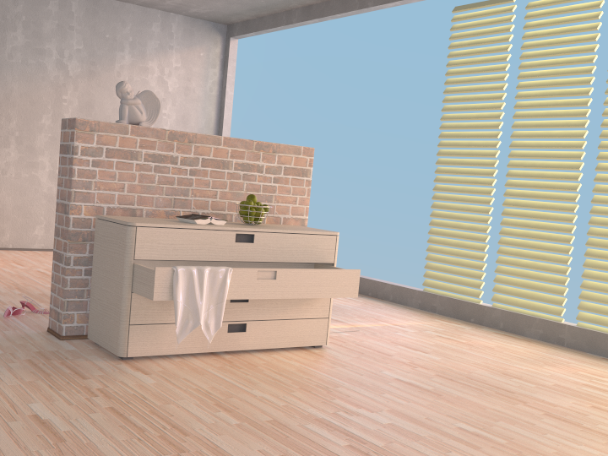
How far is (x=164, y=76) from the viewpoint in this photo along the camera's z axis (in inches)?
301

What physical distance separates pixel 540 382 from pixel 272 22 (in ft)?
15.9

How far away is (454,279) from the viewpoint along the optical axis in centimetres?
541

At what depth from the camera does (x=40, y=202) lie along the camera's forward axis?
700 cm

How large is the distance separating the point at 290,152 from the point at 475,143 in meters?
1.70

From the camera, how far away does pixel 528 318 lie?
487 centimetres

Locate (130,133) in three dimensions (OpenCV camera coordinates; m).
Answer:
(-0.85, -0.46, 3.63)

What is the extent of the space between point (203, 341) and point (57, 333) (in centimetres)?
73

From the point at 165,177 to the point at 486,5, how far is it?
9.14 ft

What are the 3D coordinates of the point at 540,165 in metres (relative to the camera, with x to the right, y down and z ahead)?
(1.51, -0.39, 4.88)

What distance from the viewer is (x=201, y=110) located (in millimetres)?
7938

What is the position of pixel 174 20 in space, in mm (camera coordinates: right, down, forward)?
(-1327, -2117, 7658)

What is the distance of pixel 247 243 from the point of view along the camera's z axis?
3551mm

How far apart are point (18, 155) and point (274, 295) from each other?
436cm

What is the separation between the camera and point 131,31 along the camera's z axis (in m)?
7.39

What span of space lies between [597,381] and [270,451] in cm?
214

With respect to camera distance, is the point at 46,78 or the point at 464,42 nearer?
the point at 464,42

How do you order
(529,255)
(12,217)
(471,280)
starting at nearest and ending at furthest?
(529,255) < (471,280) < (12,217)

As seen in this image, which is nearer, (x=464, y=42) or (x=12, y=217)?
(x=464, y=42)

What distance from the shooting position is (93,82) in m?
7.20

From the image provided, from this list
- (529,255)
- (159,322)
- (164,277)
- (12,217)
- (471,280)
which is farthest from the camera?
(12,217)

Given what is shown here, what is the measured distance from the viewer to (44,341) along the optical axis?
3.45m

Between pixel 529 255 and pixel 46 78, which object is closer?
pixel 529 255
